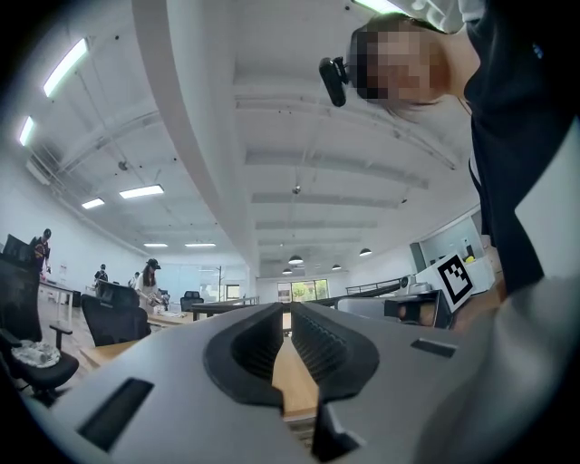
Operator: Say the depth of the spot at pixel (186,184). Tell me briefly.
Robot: Approximately 303 cm.
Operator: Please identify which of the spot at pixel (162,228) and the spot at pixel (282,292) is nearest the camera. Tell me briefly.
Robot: The spot at pixel (162,228) is closer to the camera.
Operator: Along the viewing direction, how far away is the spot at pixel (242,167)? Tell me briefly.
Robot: Somewhere near 268 cm.
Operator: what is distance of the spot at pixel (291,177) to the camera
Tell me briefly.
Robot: The spot at pixel (291,177) sits about 338 cm away.
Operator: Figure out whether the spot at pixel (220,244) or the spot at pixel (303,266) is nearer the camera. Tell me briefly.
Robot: Looks like the spot at pixel (220,244).
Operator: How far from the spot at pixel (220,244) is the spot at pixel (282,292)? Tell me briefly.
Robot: Looks like 387 cm.
